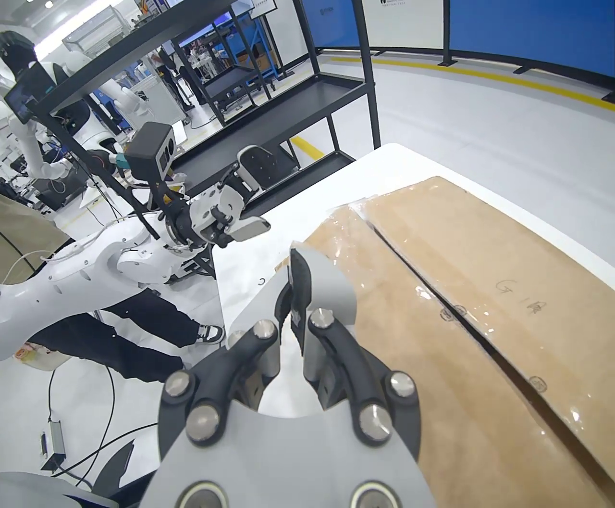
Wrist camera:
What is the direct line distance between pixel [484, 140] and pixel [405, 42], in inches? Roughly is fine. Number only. 69
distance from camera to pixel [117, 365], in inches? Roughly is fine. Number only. 35
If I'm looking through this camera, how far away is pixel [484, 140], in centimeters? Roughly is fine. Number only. 135
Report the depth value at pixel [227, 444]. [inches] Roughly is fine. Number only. 2
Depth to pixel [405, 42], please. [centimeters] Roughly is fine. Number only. 222
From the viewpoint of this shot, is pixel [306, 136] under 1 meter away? no
